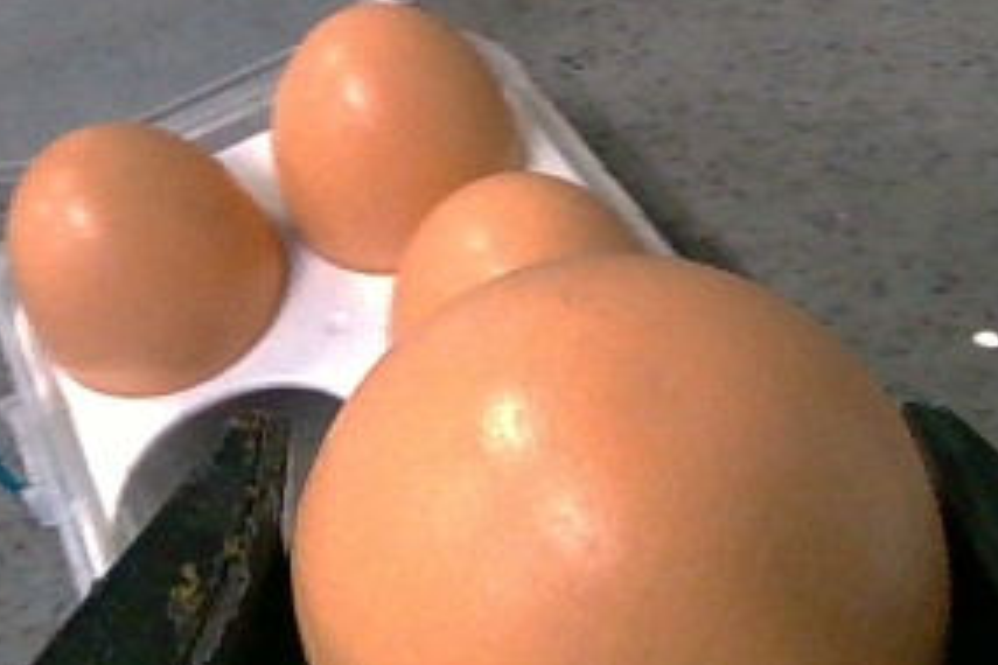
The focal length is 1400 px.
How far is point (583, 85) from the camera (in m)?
0.302
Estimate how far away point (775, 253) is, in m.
0.261
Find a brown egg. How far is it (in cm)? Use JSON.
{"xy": [625, 547], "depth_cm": 7.4}
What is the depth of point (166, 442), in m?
0.218
